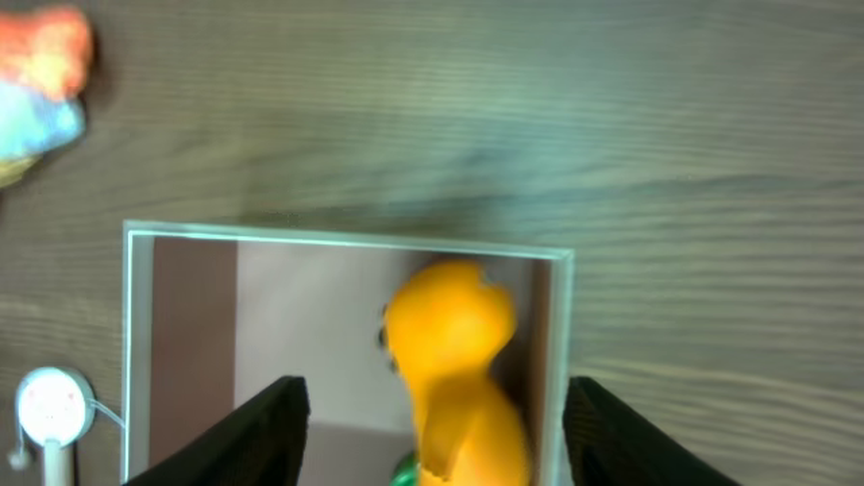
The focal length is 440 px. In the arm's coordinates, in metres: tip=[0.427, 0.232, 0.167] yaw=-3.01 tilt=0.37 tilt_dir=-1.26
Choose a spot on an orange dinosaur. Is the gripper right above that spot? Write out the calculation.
Orange dinosaur: pixel (451, 312)
Spot straight below the gripper: (446, 296)
Offset right in the picture ≈ 0.002 m
Offset up in the picture ≈ -0.007 m
Picture right, in the arm's axes = (cos(yaw), sin(yaw)) = (cos(-3.01), sin(-3.01)) = (-0.991, -0.131)
Picture up, in the arm's axes = (-sin(yaw), cos(yaw)) = (0.131, -0.991)
Move = offset right × picture right + offset up × picture up = 0.002 × (-0.991, -0.131) + (-0.007) × (0.131, -0.991) = (-0.003, 0.007) m
New position = tip + move = (0.427, 0.232) + (-0.003, 0.007) = (0.424, 0.239) m
Length of the move = √((-0.003)² + 0.007²) = 0.008 m
Lined up (within 0.02 m)? 0.008 < 0.02, so yes
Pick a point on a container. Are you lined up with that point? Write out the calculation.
Container: pixel (253, 301)
Spot straight below the gripper: (446, 296)
Offset right in the picture ≈ -0.127 m
Offset up in the picture ≈ -0.017 m
Picture right, in the arm's axes = (cos(yaw), sin(yaw)) = (cos(-3.01), sin(-3.01)) = (-0.991, -0.131)
Picture up, in the arm's axes = (-sin(yaw), cos(yaw)) = (0.131, -0.991)
Move = offset right × picture right + offset up × picture up = -0.127 × (-0.991, -0.131) + (-0.017) × (0.131, -0.991) = (0.124, 0.033) m
New position = tip + move = (0.427, 0.232) + (0.124, 0.033) = (0.551, 0.265) m
Length of the move = √(0.124² + 0.033²) = 0.128 m
Lined up (within 0.02 m)? 0.128 ≥ 0.02, so no
